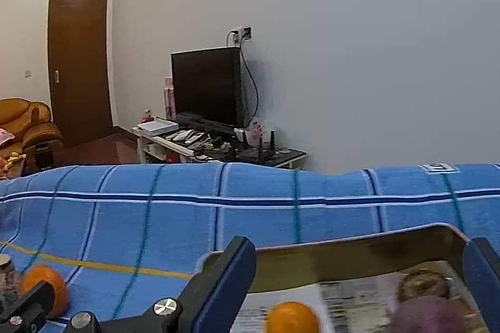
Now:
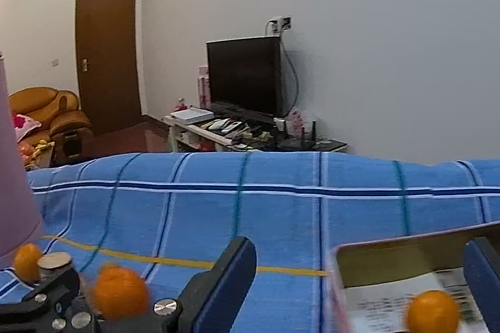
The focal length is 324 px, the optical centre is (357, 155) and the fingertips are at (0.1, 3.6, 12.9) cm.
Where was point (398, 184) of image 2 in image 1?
[292, 194]
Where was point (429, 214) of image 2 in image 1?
[322, 224]
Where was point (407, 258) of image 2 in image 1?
[294, 267]
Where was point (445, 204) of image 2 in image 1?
[339, 214]
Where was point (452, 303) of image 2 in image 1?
[312, 317]
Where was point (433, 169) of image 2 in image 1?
[331, 178]
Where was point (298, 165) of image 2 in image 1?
[202, 176]
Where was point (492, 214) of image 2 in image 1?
[391, 224]
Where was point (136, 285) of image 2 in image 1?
[58, 286]
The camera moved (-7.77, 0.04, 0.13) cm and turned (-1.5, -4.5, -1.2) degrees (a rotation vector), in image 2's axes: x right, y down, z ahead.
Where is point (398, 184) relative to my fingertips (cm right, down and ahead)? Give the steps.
In image 1: (292, 194)
Lens distortion: small
Corrected for the turn = (292, 194) rotated by (1.5, 4.5, 1.2) degrees = (318, 184)
Shift in x = 318 - 398 = -80 px
Pixels from centre = 318 - 357 = -39 px
Depth = (focal length * move right - pixels from centre * move ahead) / shift = (324 * (-7.77) - (-39) * 0.13) / (-80) = (-2517.48 - (-5.07)) / (-80) = -2512.41 / (-80) = 31.4 cm
Right of the camera = (x - centre x) * depth / focal length = (398 - 357) * 31.4 / 324 = 4.0 cm
Down from the camera = (y - centre y) * depth / focal length = (184 - 155) * 31.4 / 324 = 2.8 cm
Offset = (right, down, depth) - fingertips = (4.0, 2.8, 31.4) - (0.1, 3.6, 12.9) = (3.9, -0.8, 18.5) cm
If I closed now, would that point be between the fingertips? no
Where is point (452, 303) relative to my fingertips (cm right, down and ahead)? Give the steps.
In image 1: (312, 317)
Lens distortion: too large to triangulate
Estimated depth ~ 18.3 cm
Right of the camera ~ 6.0 cm
Down from the camera ~ 9.4 cm
Offset = (right, down, depth) - fingertips = (6.0, 9.4, 18.3) - (0.1, 3.6, 12.9) = (5.9, 5.8, 5.4) cm
If I closed now, would that point be between the fingertips? no
